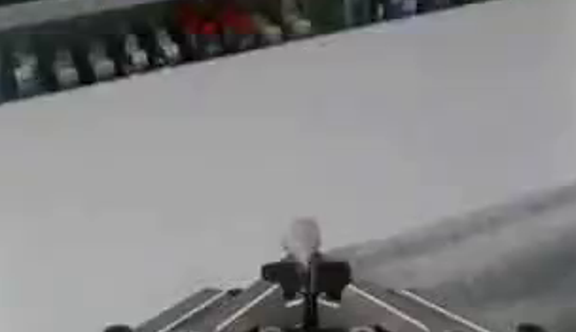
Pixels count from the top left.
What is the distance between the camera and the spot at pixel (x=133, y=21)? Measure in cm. Approximately 144.2 centimeters.
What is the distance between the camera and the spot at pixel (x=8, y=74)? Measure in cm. Approximately 122.5 centimeters.
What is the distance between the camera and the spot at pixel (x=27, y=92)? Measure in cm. Approximately 120.4 centimeters.
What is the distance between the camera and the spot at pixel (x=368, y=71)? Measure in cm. Approximately 47.6 centimeters.
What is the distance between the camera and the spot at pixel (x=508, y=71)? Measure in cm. Approximately 45.1 centimeters.
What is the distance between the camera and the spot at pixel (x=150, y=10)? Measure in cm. Approximately 143.5 centimeters.
